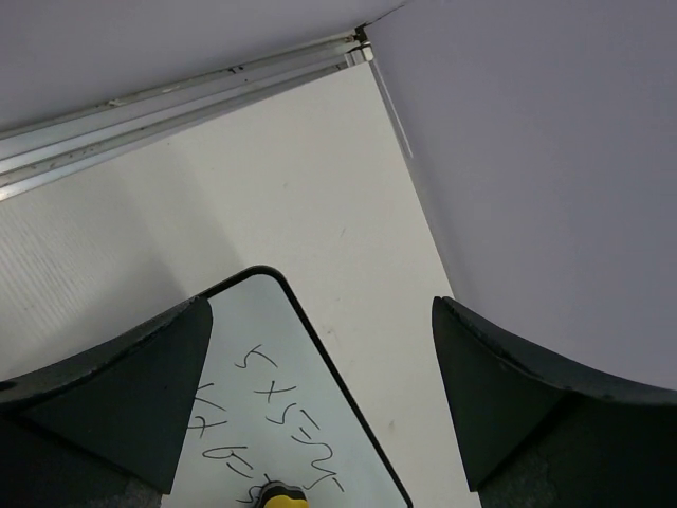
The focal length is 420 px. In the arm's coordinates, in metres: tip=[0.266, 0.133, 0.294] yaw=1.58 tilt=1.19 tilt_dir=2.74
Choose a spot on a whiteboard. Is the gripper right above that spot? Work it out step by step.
Whiteboard: pixel (276, 415)
Going straight down, the gripper lands at: (94, 307)
Error right in the picture ≈ 0.110 m
Error up in the picture ≈ -0.084 m
Picture right, in the arm's axes = (cos(yaw), sin(yaw)) = (cos(1.58), sin(1.58)) = (-0.009, 1.000)
Picture up, in the arm's axes = (-sin(yaw), cos(yaw)) = (-1.000, -0.009)
Move = error right × picture right + error up × picture up = 0.110 × (-0.009, 1.000) + (-0.084) × (-1.000, -0.009) = (0.083, 0.111) m
Target = tip + move = (0.266, 0.133) + (0.083, 0.111) = (0.349, 0.244) m
Distance to move = √(0.083² + 0.111²) = 0.139 m
Lined up (within 0.02 m)? 0.139 ≥ 0.02, so no
